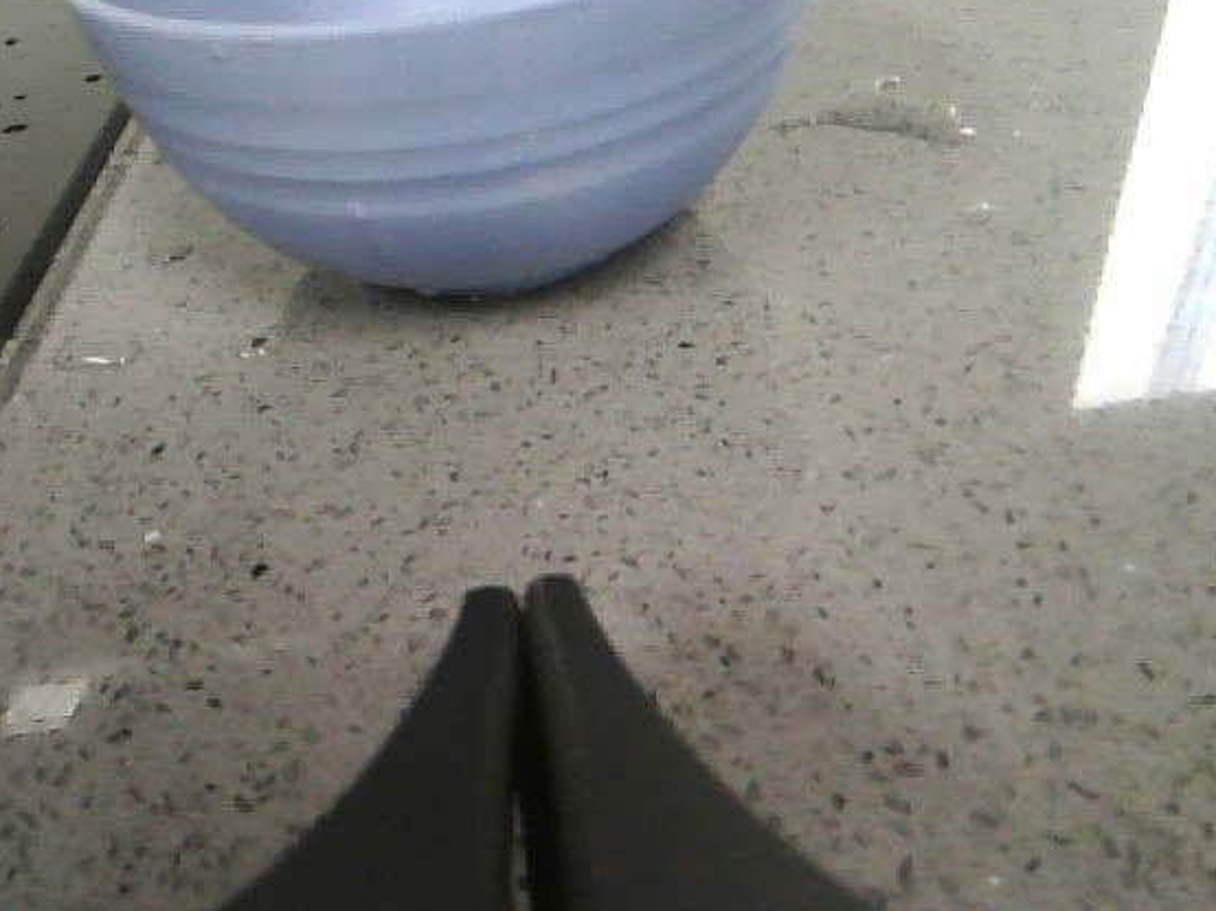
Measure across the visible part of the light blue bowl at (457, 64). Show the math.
True size: about 11.8 cm
Opposite edges: (113, 81), (775, 81)
Apparent size = 775 - 113 = 662 px
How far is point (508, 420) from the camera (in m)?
0.198
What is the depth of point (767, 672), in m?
0.150
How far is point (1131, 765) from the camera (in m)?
0.134
